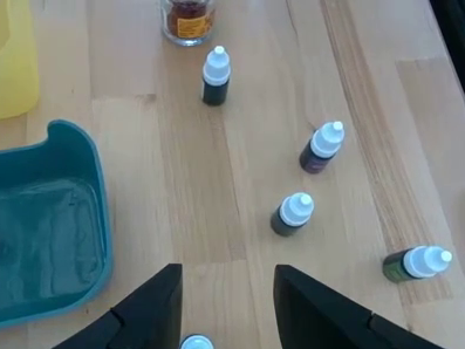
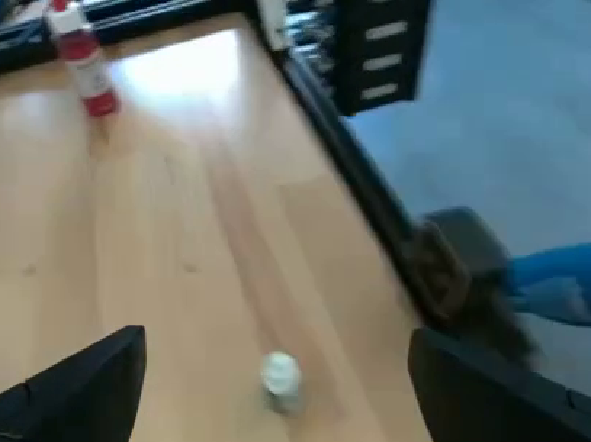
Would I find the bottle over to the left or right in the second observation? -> left
